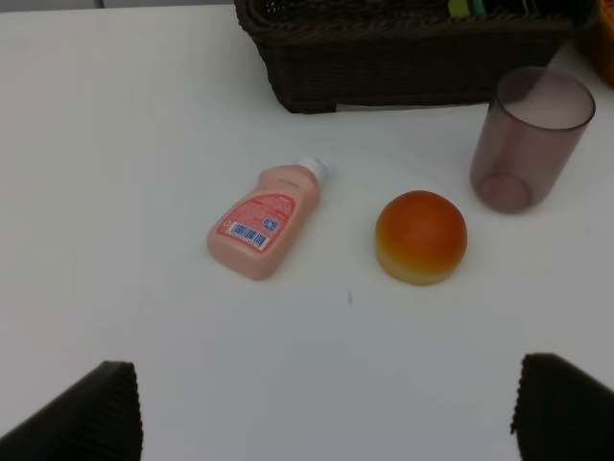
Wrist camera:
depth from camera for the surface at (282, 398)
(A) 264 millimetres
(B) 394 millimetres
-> (B) 394 millimetres
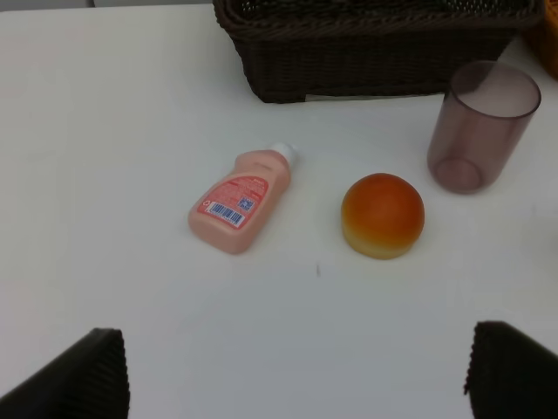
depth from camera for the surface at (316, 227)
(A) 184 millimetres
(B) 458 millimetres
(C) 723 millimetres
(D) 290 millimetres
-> (B) 458 millimetres
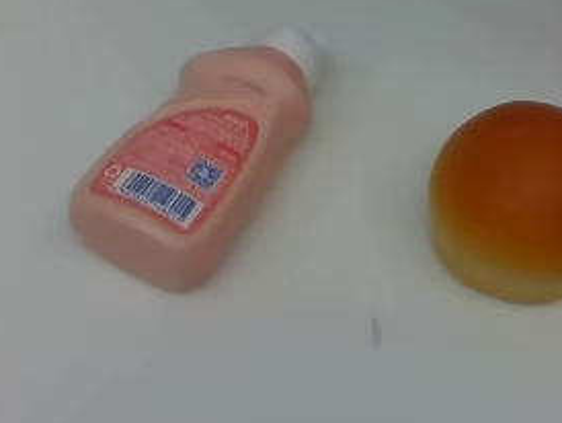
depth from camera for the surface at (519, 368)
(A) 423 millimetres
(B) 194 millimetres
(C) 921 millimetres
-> (A) 423 millimetres
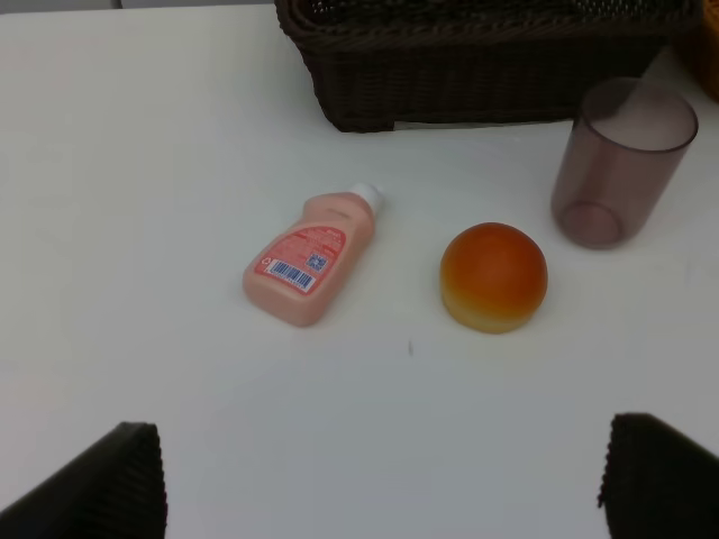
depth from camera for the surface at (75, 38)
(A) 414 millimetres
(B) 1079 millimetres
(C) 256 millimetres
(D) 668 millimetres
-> (D) 668 millimetres
